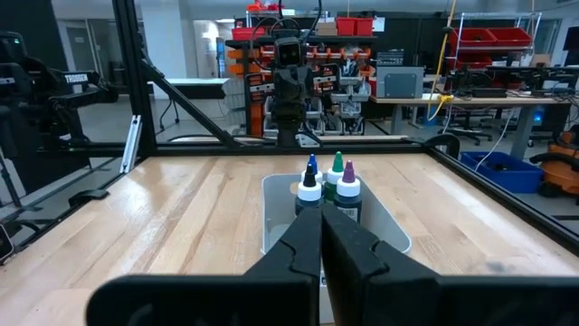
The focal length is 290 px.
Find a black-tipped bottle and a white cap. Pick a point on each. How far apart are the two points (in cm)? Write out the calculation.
Black-tipped bottle: at (308, 199), depth ≈ 34.3 cm
White cap: at (348, 189), depth ≈ 34.8 cm
Gap in the image plane ≈ 4.9 cm
Depth gap = 34.8 - 34.3 = 0.5 cm
Straight-line distance = sqrt(gap in the image plane^2 + depth gap^2) = sqrt(4.9^2 + 0.5^2) = 4.9 cm
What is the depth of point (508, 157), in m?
2.530
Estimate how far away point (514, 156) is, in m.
2.759
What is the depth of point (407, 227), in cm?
43.4
